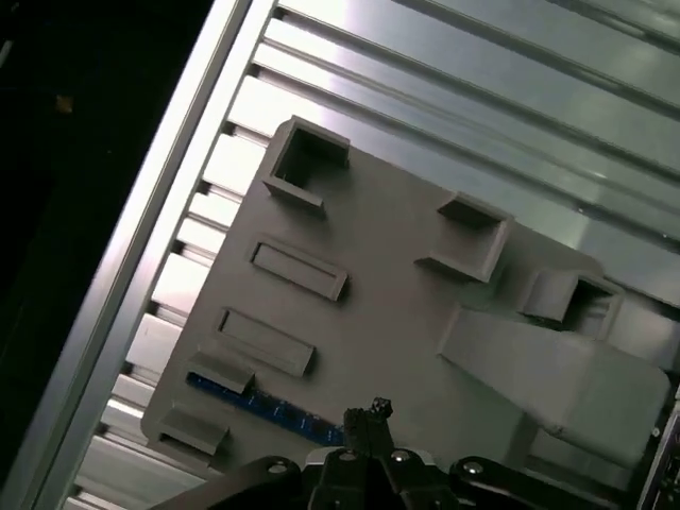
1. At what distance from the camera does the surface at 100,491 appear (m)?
0.249 m
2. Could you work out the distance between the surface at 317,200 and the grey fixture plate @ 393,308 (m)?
0.082 m
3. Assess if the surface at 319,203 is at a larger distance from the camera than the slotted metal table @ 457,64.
no
